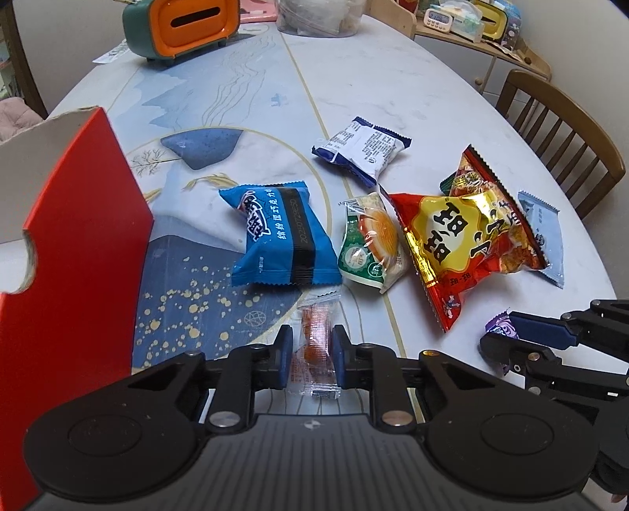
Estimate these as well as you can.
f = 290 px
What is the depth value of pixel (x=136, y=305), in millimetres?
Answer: 176 mm
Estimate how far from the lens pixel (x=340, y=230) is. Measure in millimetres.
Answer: 218 mm
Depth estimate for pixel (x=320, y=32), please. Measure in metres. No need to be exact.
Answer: 0.47 m
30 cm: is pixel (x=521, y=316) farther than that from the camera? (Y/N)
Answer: N
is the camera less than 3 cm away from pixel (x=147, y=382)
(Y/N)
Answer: N
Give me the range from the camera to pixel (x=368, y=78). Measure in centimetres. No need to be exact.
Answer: 37 cm
